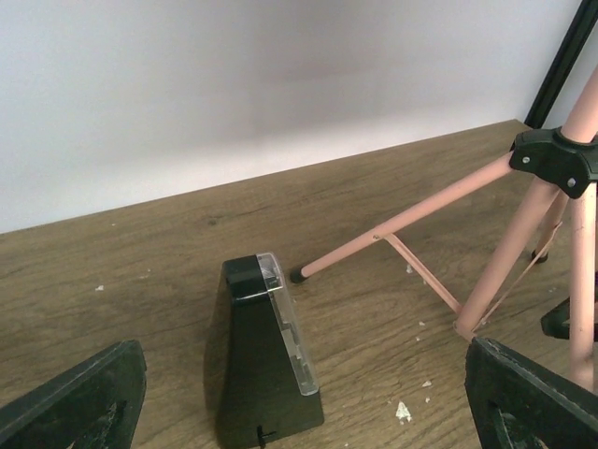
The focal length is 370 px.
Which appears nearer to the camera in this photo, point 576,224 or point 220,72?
point 576,224

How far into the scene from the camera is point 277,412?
0.317 m

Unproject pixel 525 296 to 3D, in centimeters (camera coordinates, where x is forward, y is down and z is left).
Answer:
(47.8, 9.0, -29.4)

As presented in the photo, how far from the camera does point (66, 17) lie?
41.9 cm

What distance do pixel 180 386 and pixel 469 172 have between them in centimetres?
59.9

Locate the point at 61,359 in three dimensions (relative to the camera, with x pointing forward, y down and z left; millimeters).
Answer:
(407, 148, 272)

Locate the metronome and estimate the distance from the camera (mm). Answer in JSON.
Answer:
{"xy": [266, 355], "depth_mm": 267}

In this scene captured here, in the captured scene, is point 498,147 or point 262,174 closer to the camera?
point 262,174

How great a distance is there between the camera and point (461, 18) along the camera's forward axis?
618 mm

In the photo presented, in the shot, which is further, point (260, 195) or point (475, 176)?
point (260, 195)

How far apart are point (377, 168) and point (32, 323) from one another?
0.578 meters

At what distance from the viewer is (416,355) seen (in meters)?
0.417

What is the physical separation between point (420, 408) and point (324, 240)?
0.257 metres

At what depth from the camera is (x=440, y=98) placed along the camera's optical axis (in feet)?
2.351

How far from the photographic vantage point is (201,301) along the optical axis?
0.467 meters

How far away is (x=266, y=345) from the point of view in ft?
0.855

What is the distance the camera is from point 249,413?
12.09 inches

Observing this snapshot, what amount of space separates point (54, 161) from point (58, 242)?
4.70 inches
